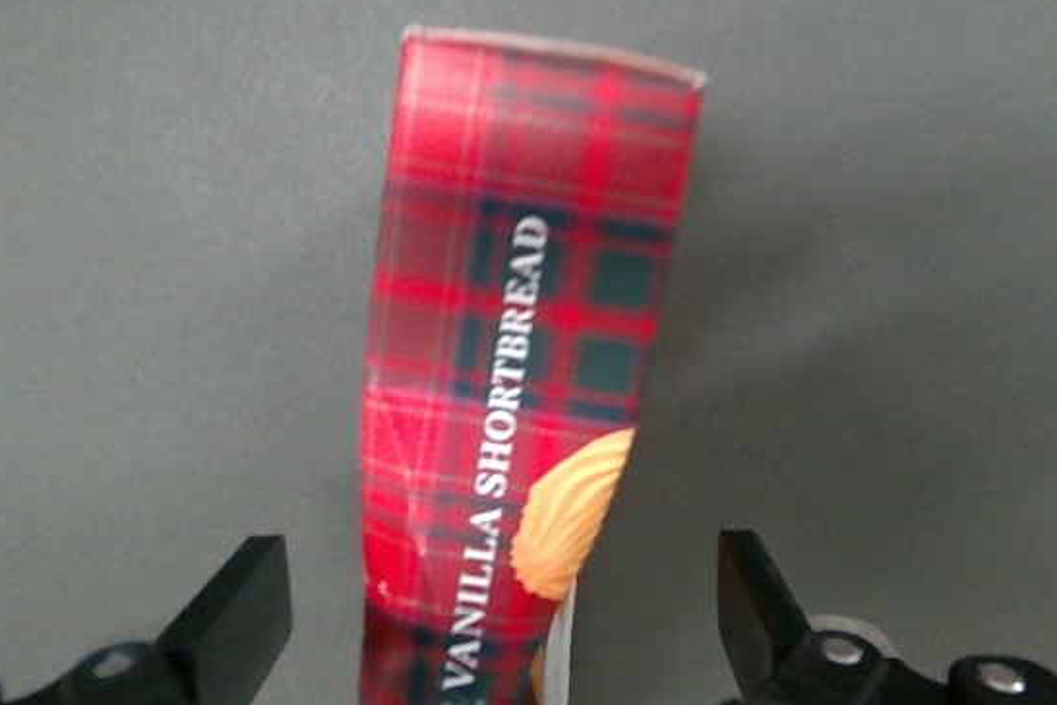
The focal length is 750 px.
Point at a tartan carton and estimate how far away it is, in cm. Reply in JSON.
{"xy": [531, 386], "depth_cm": 10.3}
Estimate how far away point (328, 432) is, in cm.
21.3
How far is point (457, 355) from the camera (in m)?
0.102
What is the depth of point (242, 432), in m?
0.213
